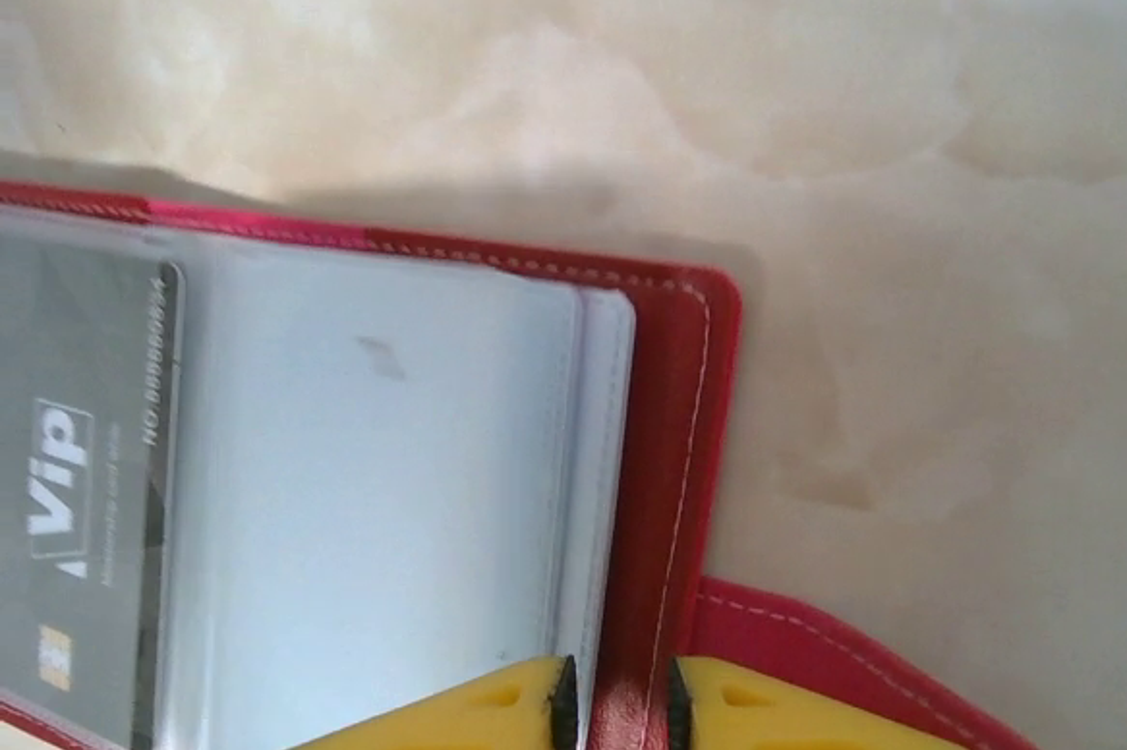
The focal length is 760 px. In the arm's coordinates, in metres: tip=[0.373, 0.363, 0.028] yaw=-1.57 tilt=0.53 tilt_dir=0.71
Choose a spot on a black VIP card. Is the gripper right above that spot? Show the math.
Black VIP card: pixel (91, 316)
Going straight down, the gripper lands at: (652, 661)
Offset right in the picture ≈ -0.096 m
Offset up in the picture ≈ 0.049 m
Picture right, in the arm's axes = (cos(yaw), sin(yaw)) = (cos(-1.57), sin(-1.57)) = (0.001, -1.000)
Picture up, in the arm's axes = (-sin(yaw), cos(yaw)) = (1.000, 0.001)
Move = offset right × picture right + offset up × picture up = -0.096 × (0.001, -1.000) + 0.049 × (1.000, 0.001) = (0.049, 0.096) m
Target = tip + move = (0.373, 0.363) + (0.049, 0.096) = (0.422, 0.459) m
Length of the move = √(0.049² + 0.096²) = 0.108 m
Lined up (within 0.02 m)? 0.108 ≥ 0.02, so no
